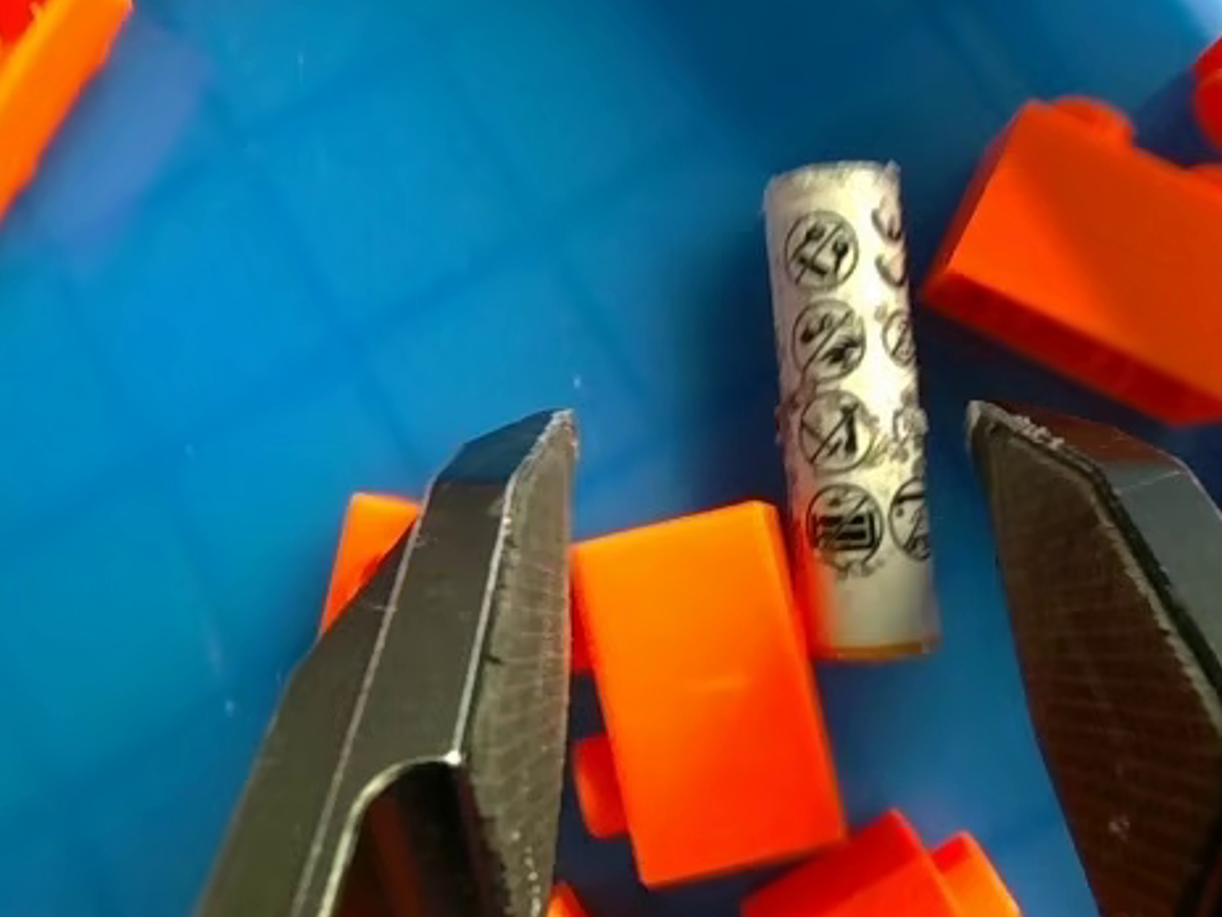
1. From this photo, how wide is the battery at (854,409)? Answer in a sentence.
The real-world width of the battery at (854,409) is close to 1.4 centimeters.
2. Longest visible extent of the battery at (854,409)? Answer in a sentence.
The span of the battery at (854,409) along its longest direction is 4.9 centimeters.
